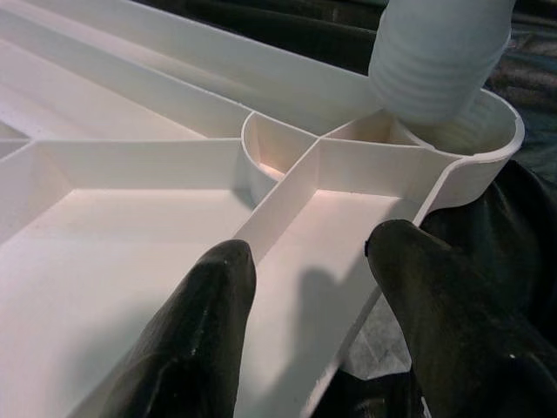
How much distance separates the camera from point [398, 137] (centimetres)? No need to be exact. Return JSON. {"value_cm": 18}
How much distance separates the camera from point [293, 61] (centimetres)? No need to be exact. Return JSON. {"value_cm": 21}
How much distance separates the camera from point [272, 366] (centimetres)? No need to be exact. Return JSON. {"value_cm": 11}
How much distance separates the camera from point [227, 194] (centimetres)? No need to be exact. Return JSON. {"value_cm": 17}
